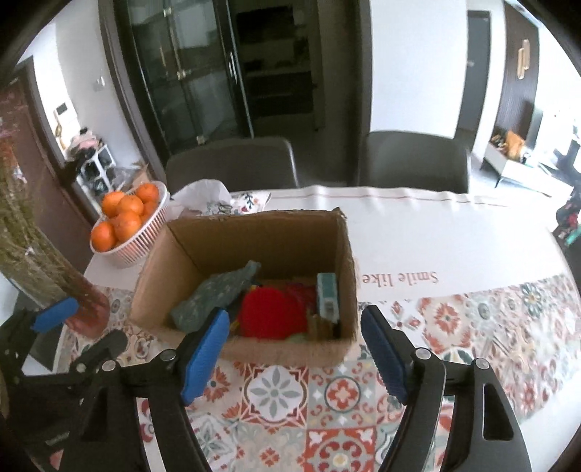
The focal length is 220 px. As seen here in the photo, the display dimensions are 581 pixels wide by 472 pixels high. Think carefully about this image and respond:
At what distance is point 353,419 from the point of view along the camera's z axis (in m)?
0.227

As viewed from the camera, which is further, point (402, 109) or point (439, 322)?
point (402, 109)

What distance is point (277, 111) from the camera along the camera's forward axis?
2.679 m

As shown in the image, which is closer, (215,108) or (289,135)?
(215,108)

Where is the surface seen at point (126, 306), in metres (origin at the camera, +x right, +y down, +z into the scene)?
(-0.353, 0.120, 0.365)

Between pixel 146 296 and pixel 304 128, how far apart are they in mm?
2792

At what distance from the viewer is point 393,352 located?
7.7 cm

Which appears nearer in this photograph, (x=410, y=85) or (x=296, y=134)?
(x=410, y=85)

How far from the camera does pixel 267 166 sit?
51.8 cm

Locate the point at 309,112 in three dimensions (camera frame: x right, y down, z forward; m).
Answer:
(0.217, -1.898, 2.668)

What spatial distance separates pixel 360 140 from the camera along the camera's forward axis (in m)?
1.220

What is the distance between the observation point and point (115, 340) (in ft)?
0.374

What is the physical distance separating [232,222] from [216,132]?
4.483 ft

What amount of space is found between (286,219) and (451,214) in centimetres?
43.0

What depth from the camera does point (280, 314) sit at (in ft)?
0.731

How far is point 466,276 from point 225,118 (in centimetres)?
148.4

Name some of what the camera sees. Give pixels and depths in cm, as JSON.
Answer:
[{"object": "red fluffy toy", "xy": [275, 312], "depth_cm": 22.3}, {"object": "open cardboard box", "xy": [254, 232], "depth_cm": 28.0}, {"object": "dark green fuzzy cloth", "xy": [217, 294], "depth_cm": 25.0}]

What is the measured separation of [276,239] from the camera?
0.943 feet
